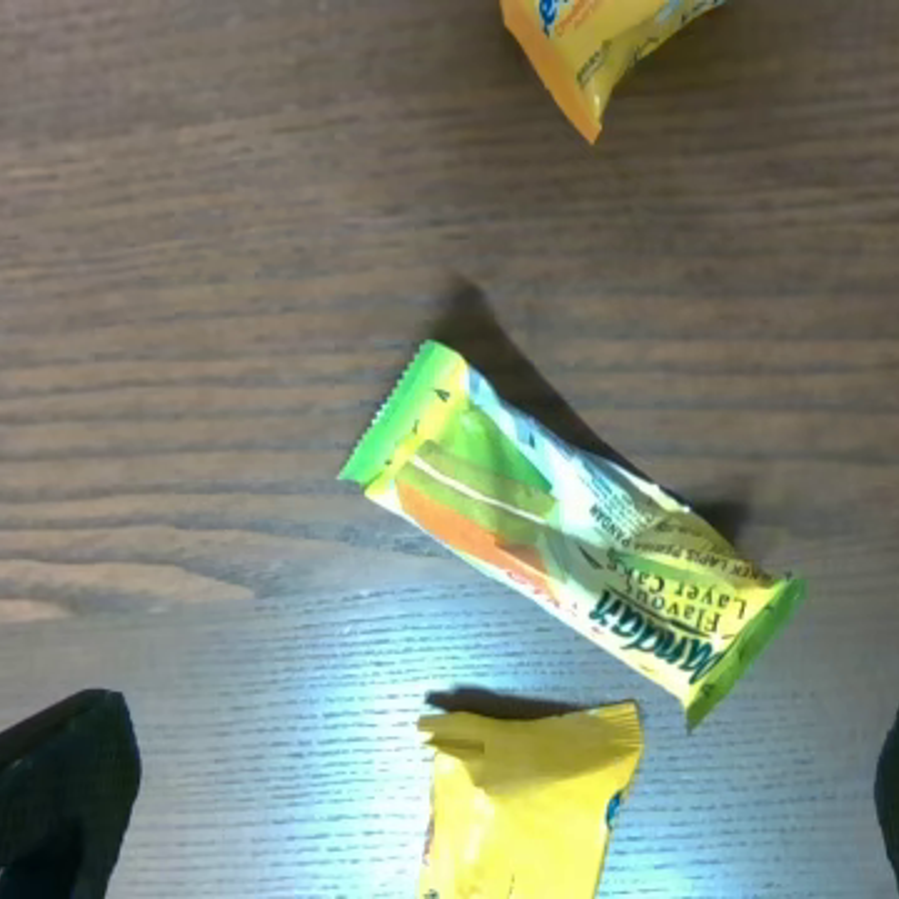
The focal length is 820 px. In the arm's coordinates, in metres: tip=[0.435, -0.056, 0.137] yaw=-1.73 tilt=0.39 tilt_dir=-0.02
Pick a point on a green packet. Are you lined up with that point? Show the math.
Green packet: pixel (553, 520)
Spot straight below the gripper: (522, 548)
Offset right in the image ≈ 0.008 m
Offset up in the image ≈ 0.006 m
Image right, in the arm's axes = (cos(yaw), sin(yaw)) = (cos(-1.73), sin(-1.73)) = (-0.159, -0.987)
Image up, in the arm's axes = (-sin(yaw), cos(yaw)) = (0.987, -0.159)
Move = offset right · image right + offset up · image up = 0.008 · (-0.159, -0.987) + 0.006 · (0.987, -0.159) = (0.005, -0.009) m
Goal = tip + move = (0.435, -0.056) + (0.005, -0.009) = (0.440, -0.065) m
Length of the move = √(0.005² + (-0.009)²) = 0.010 m
Lined up (within 0.02 m)? 0.010 < 0.02, so yes
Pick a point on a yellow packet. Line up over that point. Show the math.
Yellow packet: pixel (530, 775)
Spot straight below the gripper: (522, 548)
Offset right in the image ≈ 0.003 m
Offset up in the image ≈ -0.064 m
Image right, in the arm's axes = (cos(yaw), sin(yaw)) = (cos(-1.73), sin(-1.73)) = (-0.159, -0.987)
Image up, in the arm's axes = (-sin(yaw), cos(yaw)) = (0.987, -0.159)
Move = offset right · image right + offset up · image up = 0.003 · (-0.159, -0.987) + (-0.064) · (0.987, -0.159) = (-0.064, 0.007) m
Goal = tip + move = (0.435, -0.056) + (-0.064, 0.007) = (0.371, -0.049) m
Length of the move = √((-0.064)² + 0.007²) = 0.064 m
Lined up to begin with (within 0.02 m)? 0.064 ≥ 0.02, so no
